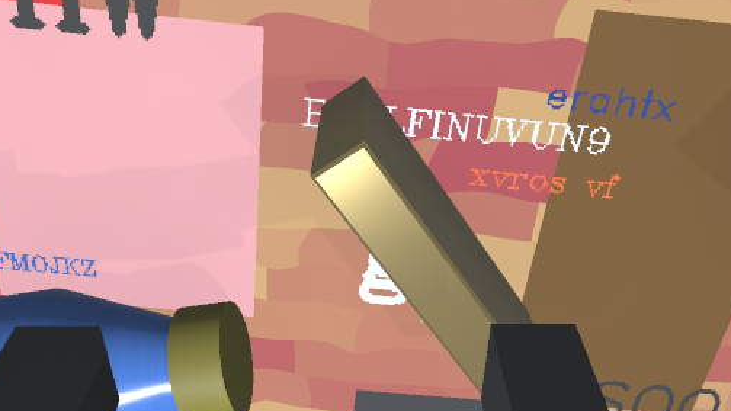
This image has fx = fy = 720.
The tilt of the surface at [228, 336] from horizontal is 90°.
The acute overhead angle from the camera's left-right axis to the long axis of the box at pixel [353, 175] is 56°.
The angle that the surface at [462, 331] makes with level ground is 0°.
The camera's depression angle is 64°.
